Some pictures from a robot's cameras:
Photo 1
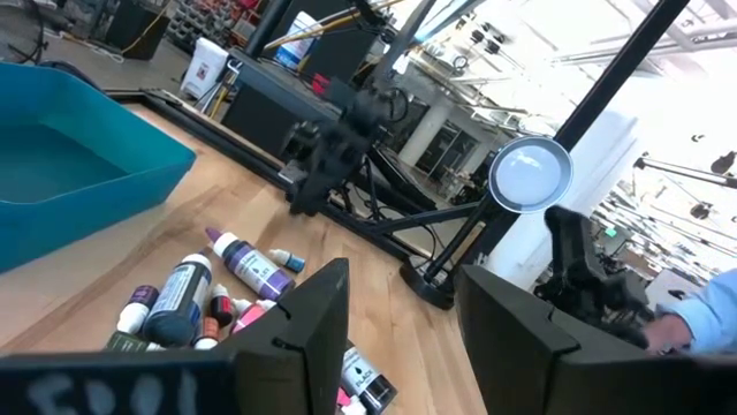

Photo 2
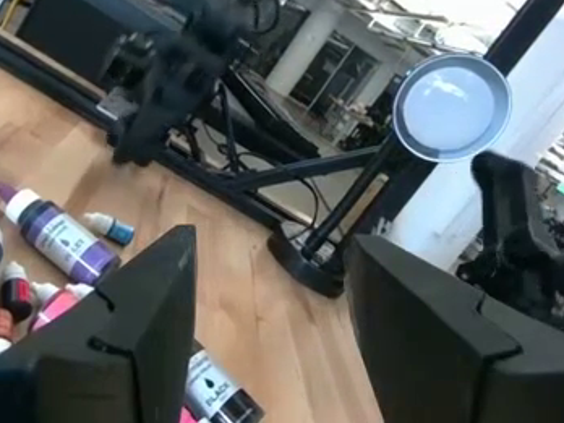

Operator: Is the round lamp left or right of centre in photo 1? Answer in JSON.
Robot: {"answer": "right"}
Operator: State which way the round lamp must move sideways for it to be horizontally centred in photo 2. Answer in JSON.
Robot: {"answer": "left"}
